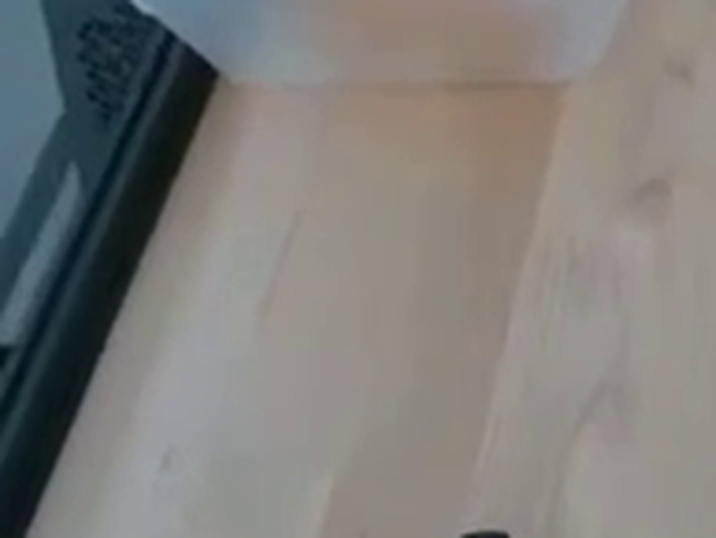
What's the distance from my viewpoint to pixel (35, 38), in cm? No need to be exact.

around 229 cm

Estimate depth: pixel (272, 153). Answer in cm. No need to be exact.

around 48 cm

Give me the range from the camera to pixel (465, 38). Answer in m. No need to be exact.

around 0.43 m

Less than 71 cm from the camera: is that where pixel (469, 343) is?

yes

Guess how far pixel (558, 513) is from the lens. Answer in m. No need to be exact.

around 0.34 m

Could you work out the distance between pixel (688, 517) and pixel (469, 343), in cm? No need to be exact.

around 10 cm

